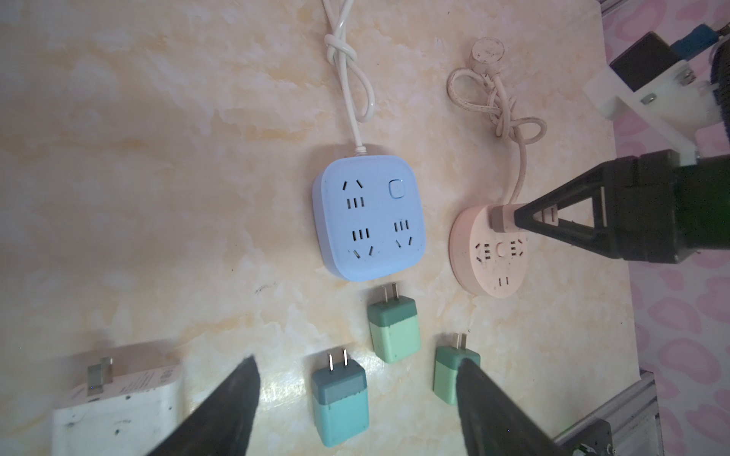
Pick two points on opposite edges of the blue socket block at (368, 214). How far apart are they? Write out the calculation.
True size ≈ 9.9 cm
Edge pixels: (356, 156), (381, 277)
Apparent size = √((381 - 356)² + (277 - 156)²) = 124 px
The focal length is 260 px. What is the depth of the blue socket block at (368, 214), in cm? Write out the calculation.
Depth = focal length × true size / apparent size = 260 × 9.9 / 124 = 20.8 cm
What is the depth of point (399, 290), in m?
0.260
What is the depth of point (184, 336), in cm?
18.0
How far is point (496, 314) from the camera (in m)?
0.321
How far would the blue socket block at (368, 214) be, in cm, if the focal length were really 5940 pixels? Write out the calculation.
Depth = focal length × true size / apparent size = 5940 × 9.9 / 124 = 474.2 cm
